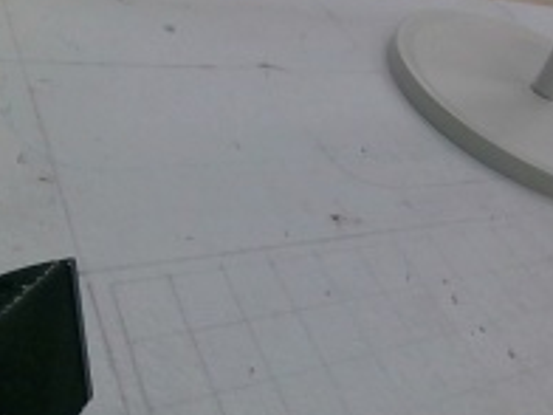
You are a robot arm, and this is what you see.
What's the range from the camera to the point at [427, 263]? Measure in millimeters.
about 258 millimeters
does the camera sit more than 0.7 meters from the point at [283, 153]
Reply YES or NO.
NO
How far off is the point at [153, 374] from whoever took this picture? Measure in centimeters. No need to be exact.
about 19 centimeters
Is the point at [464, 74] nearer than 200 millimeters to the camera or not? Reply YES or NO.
NO
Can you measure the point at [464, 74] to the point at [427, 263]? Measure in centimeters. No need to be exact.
about 17 centimeters
